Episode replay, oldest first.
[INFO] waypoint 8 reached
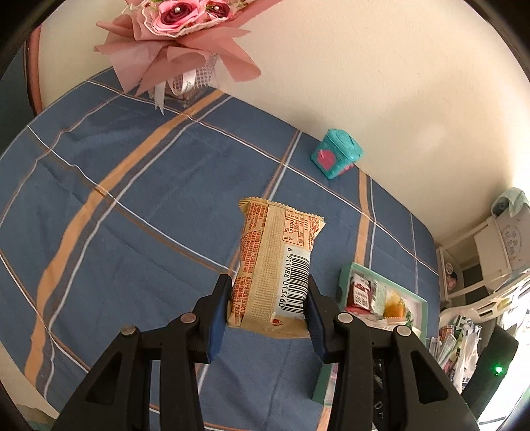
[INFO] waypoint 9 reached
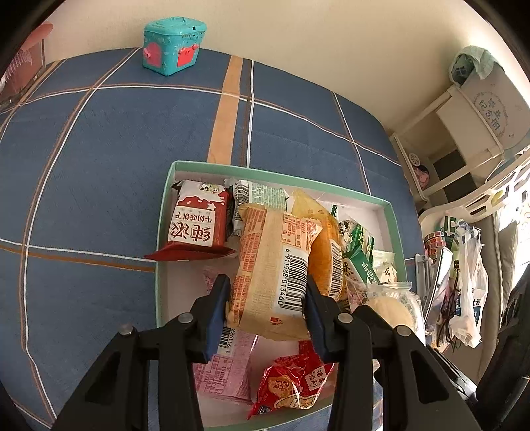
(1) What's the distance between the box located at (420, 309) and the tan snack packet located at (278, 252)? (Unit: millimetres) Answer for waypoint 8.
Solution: 484
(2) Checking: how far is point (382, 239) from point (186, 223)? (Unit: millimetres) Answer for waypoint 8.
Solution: 394
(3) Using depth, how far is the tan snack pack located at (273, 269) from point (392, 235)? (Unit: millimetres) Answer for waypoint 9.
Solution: 236
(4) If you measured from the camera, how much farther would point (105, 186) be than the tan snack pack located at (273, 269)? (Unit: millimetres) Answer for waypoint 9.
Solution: 43
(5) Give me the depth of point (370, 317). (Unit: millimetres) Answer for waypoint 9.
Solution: 105
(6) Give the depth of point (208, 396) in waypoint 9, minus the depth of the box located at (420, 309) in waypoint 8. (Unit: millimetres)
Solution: -241
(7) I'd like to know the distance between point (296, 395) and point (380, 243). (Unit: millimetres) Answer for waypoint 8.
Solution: 340
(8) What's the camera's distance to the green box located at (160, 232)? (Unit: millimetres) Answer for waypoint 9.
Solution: 130
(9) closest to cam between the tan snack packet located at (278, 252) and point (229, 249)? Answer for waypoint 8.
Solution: tan snack packet located at (278, 252)
